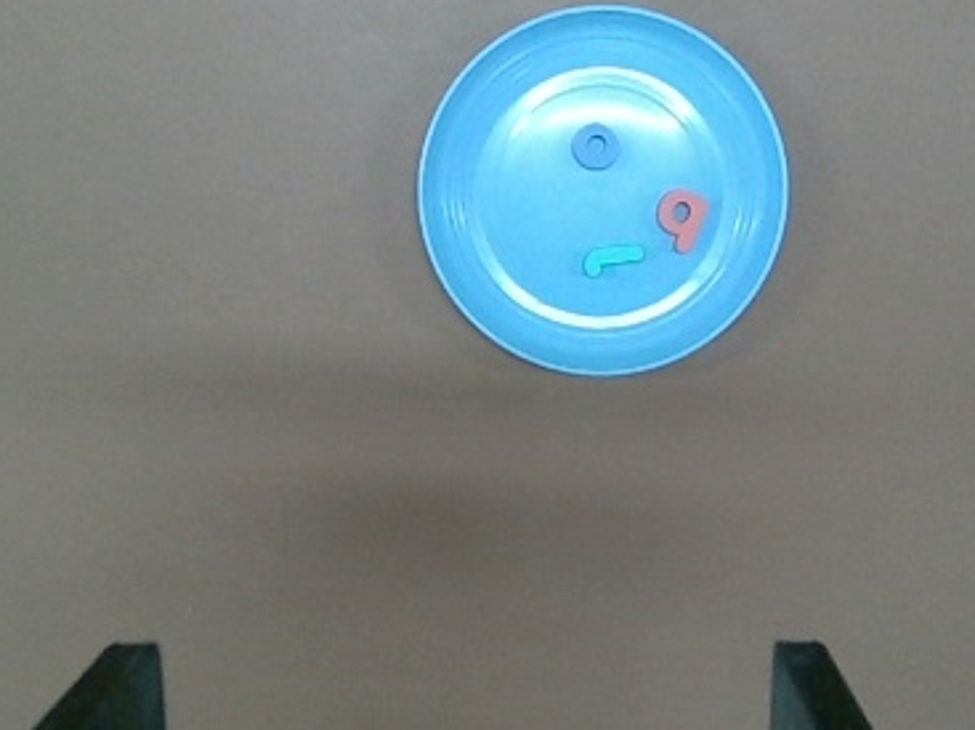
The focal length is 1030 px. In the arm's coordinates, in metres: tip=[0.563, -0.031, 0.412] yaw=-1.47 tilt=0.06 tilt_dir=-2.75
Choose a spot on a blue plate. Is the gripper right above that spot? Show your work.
Blue plate: pixel (503, 266)
Going straight down, the gripper lands at: (506, 282)
Gap right in the image ≈ -0.001 m
Gap up in the image ≈ 0.008 m
Image right, in the arm's axes = (cos(yaw), sin(yaw)) = (cos(-1.47), sin(-1.47)) = (0.101, -0.995)
Image up, in the arm's axes = (-sin(yaw), cos(yaw)) = (0.995, 0.101)
Move = gap right · image right + gap up · image up = -0.001 · (0.101, -0.995) + 0.008 · (0.995, 0.101) = (0.008, 0.002) m
New position = tip + move = (0.563, -0.031) + (0.008, 0.002) = (0.571, -0.029) m
Length of the move = √(0.008² + 0.002²) = 0.008 m
Lined up (within 0.02 m)? 0.008 < 0.02, so yes
